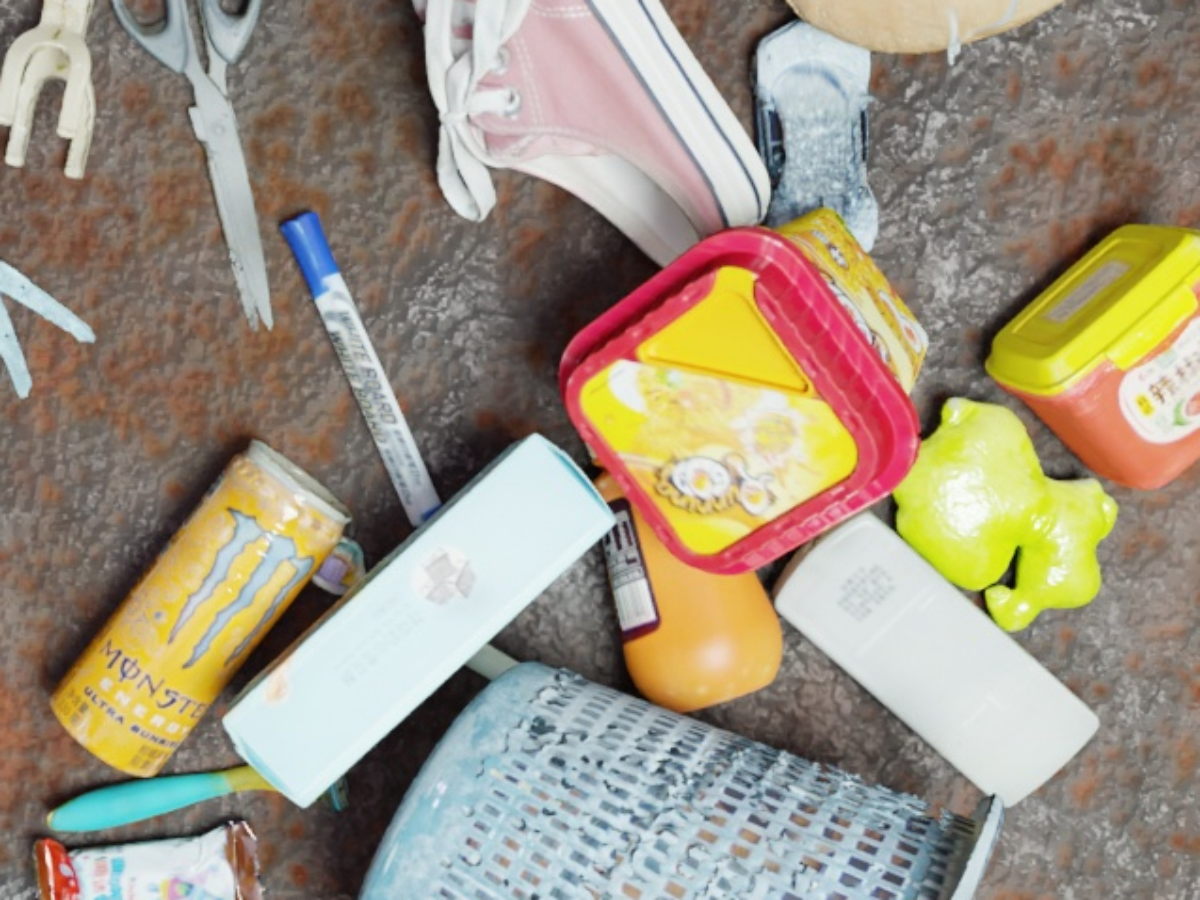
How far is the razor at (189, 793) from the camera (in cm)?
76.7
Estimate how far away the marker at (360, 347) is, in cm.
74.7
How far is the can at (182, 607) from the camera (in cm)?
74.2
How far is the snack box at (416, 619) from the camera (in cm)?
71.0
